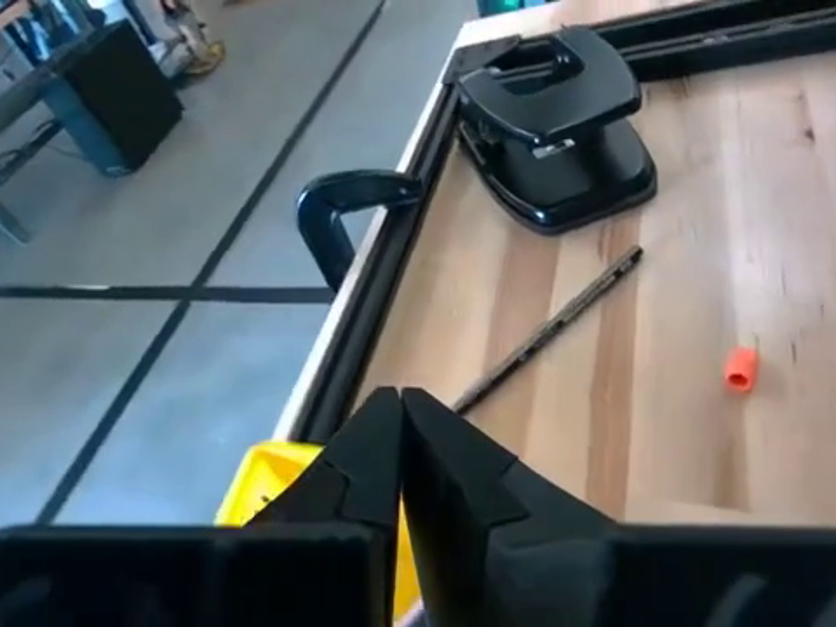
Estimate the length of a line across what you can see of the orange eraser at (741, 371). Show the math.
Real size ≈ 2.0 cm
Endpoints: (741, 347), (741, 391)
Size in the image = 391 - 347 = 44 px
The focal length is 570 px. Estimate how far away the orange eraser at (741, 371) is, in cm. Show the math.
Distance from the camera = focal length × real size / size in the image = 570 × 2.0 / 44 = 25.9 cm
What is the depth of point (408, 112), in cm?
236.0
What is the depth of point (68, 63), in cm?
270.2
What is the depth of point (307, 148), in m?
2.477
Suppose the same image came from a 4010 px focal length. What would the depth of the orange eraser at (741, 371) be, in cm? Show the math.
Distance from the camera = focal length × real size / size in the image = 4010 × 2.0 / 44 = 182.3 cm
